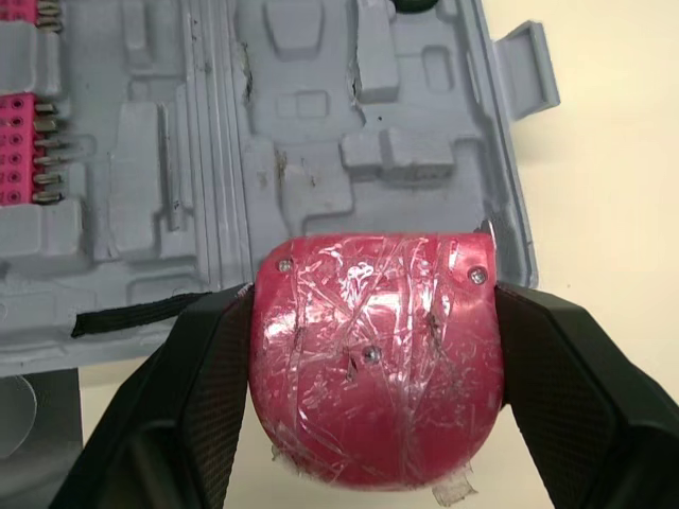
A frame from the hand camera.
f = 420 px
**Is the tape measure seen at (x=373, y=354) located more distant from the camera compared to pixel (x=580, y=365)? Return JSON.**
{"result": true}

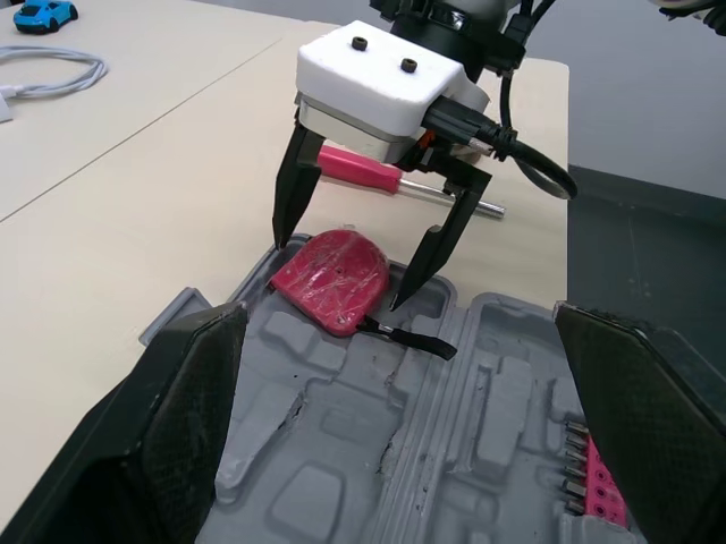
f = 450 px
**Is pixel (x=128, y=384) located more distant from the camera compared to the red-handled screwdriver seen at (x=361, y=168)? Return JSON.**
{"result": false}

